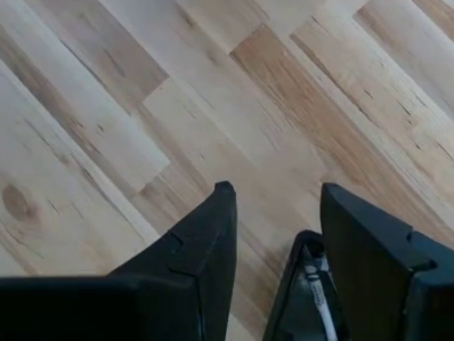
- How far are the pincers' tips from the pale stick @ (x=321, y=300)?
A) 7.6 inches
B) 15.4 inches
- A
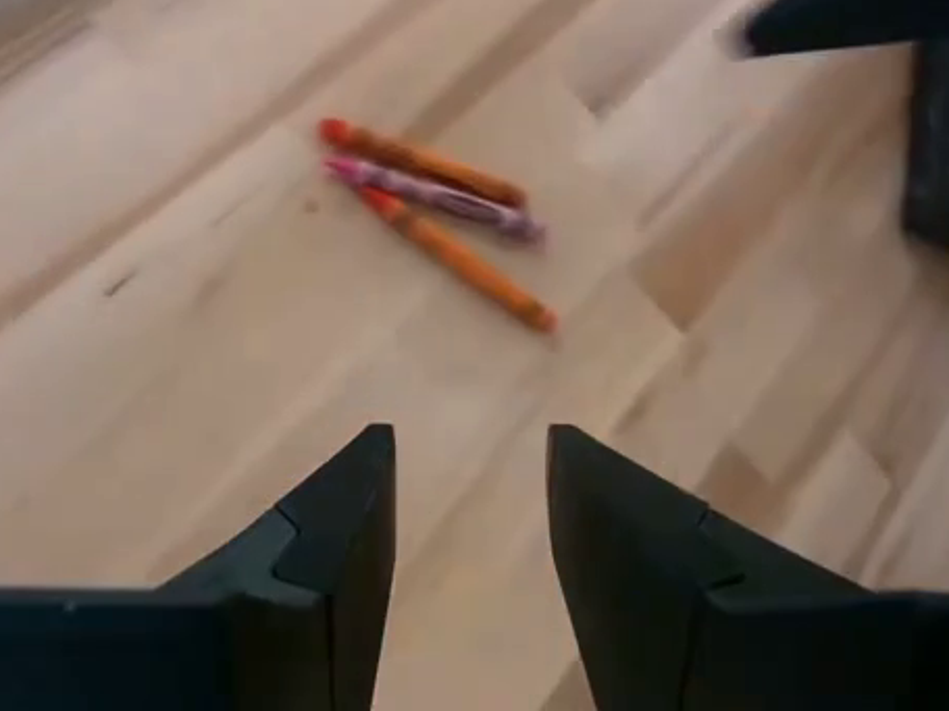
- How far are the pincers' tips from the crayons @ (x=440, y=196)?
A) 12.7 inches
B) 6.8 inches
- B
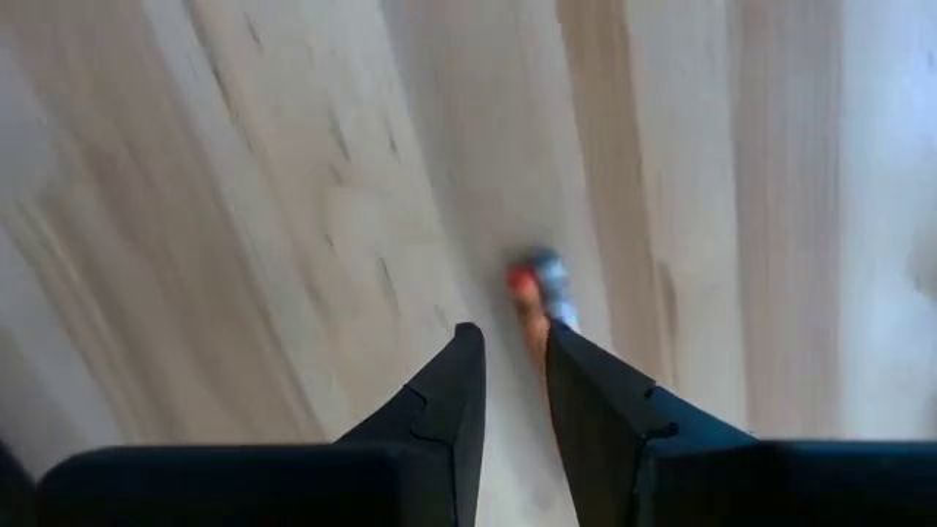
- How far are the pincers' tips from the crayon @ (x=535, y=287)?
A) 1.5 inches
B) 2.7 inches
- A
